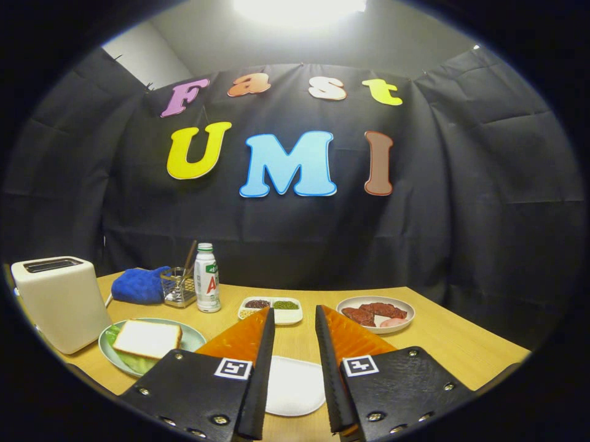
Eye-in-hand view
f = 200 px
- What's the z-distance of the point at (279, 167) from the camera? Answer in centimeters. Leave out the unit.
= 74.7
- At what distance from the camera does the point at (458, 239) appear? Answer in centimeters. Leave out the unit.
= 63.6
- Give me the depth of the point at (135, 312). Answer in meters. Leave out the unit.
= 0.331
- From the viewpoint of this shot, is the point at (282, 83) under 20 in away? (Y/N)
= N
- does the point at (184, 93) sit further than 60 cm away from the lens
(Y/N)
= Y
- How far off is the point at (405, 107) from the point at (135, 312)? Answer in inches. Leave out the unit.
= 56.7
